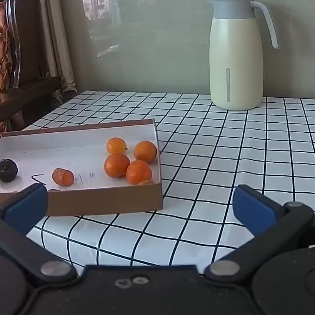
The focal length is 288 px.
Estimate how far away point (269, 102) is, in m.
0.691
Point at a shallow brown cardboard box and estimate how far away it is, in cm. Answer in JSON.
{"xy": [106, 203], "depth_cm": 37.8}
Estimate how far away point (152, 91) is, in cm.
89.4
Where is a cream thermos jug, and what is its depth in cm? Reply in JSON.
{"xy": [236, 52], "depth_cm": 61.2}
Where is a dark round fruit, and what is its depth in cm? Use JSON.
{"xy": [6, 169], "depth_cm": 47.0}
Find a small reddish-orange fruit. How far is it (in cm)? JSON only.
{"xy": [63, 177], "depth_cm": 44.4}
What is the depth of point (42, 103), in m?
0.898
